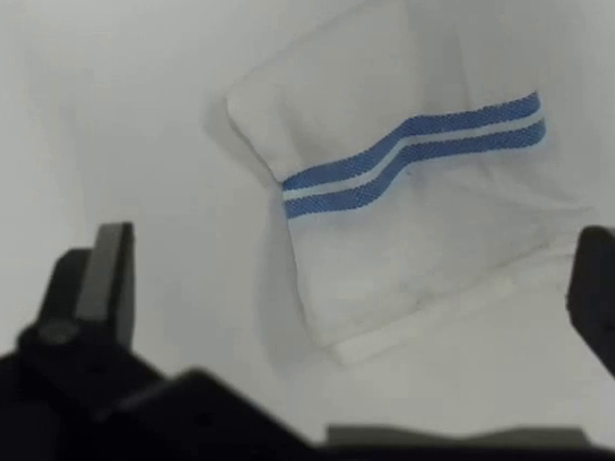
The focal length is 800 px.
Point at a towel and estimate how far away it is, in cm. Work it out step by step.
Pixel: (389, 117)
Edges: (358, 6), (471, 309)
Apparent span = √((471 - 358)² + (309 - 6)²) = 323 px
Actual span ≈ 17.6 cm
Depth = focal length · actual span / apparent span = 800 · 17.6 / 323 = 43.6 cm
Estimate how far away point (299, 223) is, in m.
0.43
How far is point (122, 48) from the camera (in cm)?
41.5
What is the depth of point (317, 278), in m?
0.44
